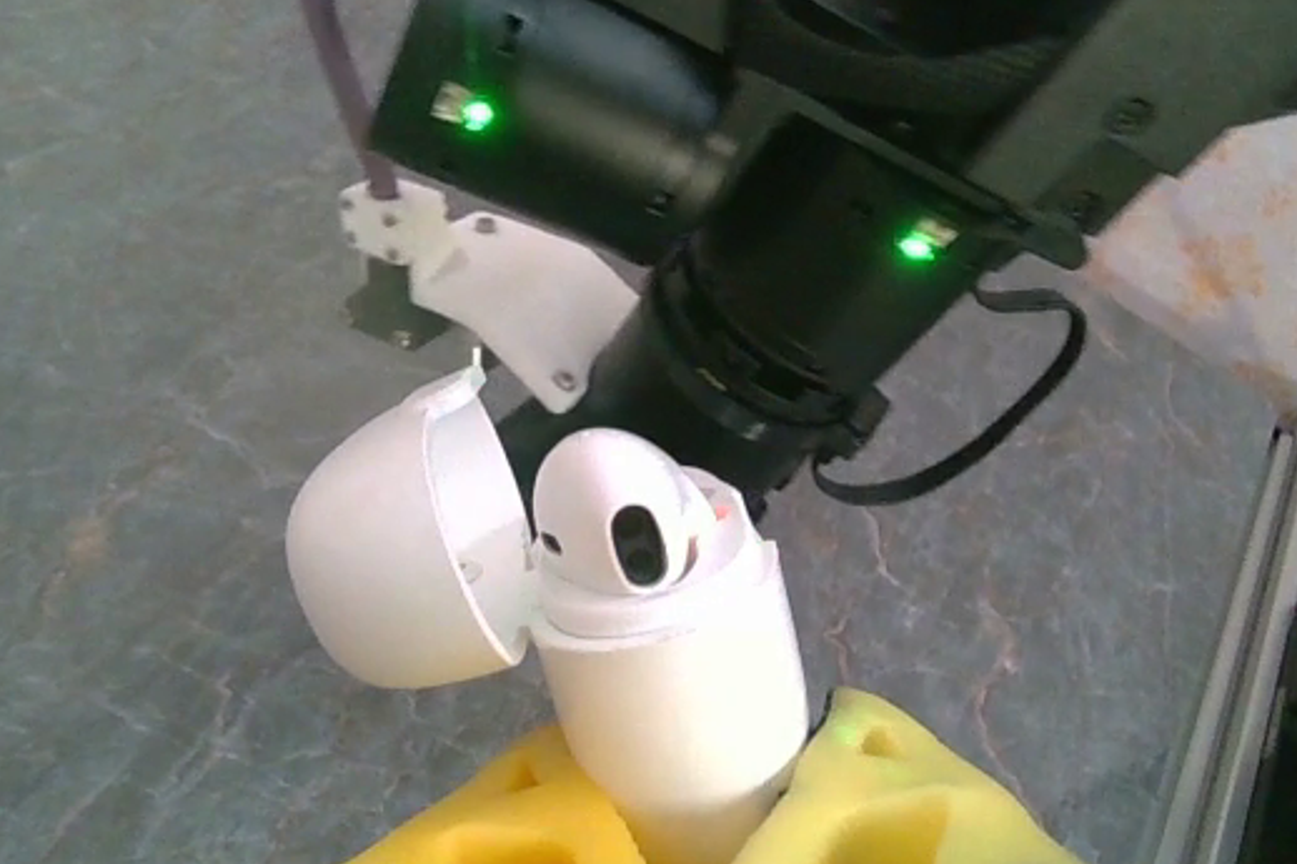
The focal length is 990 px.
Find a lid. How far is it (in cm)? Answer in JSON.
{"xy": [409, 524], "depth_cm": 6.9}
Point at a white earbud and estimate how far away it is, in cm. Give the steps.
Location: (622, 517)
Endpoints: (540, 472), (690, 562)
Span in pixels = √((690 - 540)² + (562 - 472)²) = 175 px
Physical span ≈ 1.3 cm
Depth = focal length × physical span / span in pixels = 990 × 1.3 / 175 = 7.4 cm
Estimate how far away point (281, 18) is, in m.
0.58
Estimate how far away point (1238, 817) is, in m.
0.40
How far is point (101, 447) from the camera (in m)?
0.36
